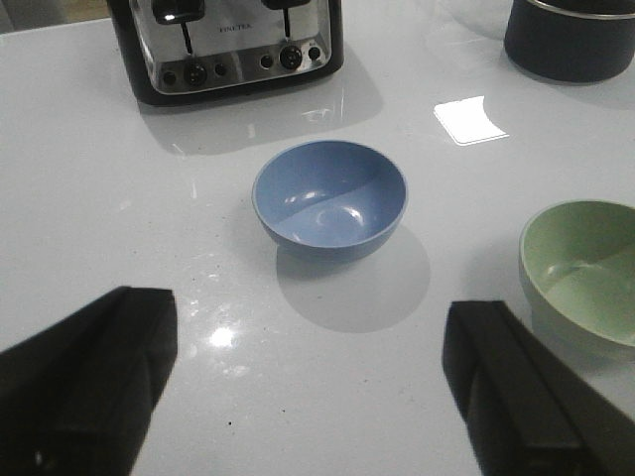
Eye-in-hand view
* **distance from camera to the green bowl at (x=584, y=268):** 40.8 cm
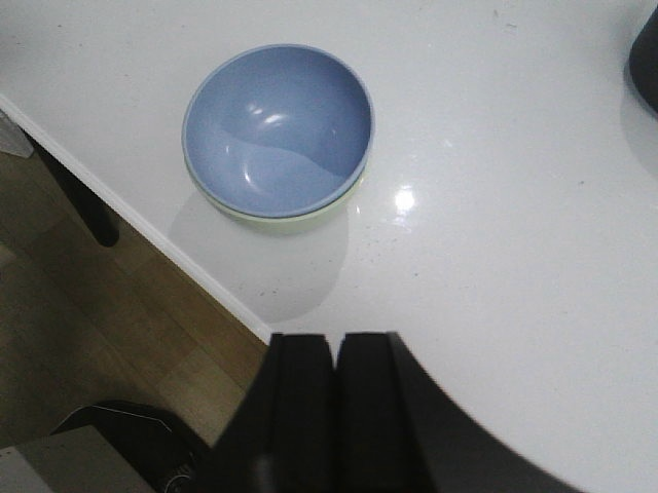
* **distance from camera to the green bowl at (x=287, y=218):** 33.4 cm
